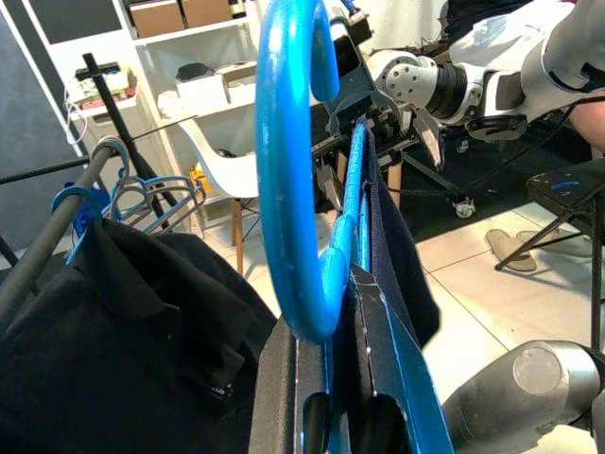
depth of point (x=387, y=72): 390 mm
point (x=576, y=64) vs point (x=492, y=370) farther: point (x=492, y=370)
point (x=502, y=130) depth estimate: 432 mm
point (x=520, y=408) camera depth: 395 mm
estimated 3D distance, point (x=447, y=79) to point (x=387, y=72): 71 mm
depth of point (x=24, y=423): 371 mm
estimated depth of point (x=447, y=79): 407 mm
